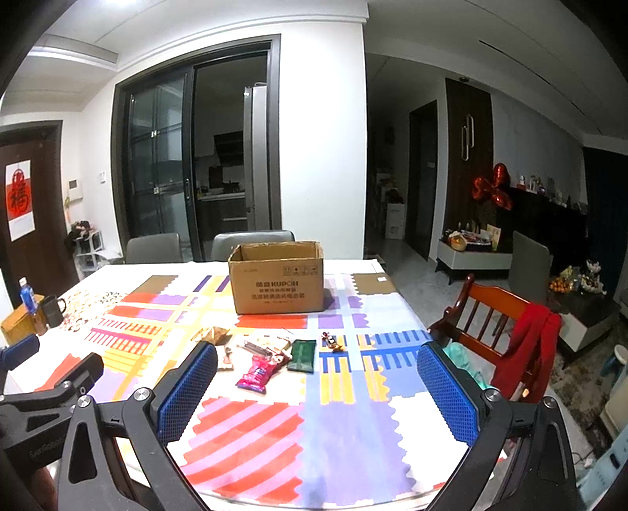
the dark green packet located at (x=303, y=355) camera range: 48 cm
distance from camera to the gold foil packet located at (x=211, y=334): 49 cm
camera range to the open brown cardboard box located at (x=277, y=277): 58 cm
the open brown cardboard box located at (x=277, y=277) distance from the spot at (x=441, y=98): 291 cm
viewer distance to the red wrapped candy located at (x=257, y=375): 40 cm
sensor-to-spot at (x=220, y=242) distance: 101 cm
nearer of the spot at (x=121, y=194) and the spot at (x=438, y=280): The spot at (x=121, y=194)
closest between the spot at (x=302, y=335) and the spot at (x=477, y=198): The spot at (x=302, y=335)
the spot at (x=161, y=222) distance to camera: 178 cm
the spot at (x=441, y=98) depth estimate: 201 cm
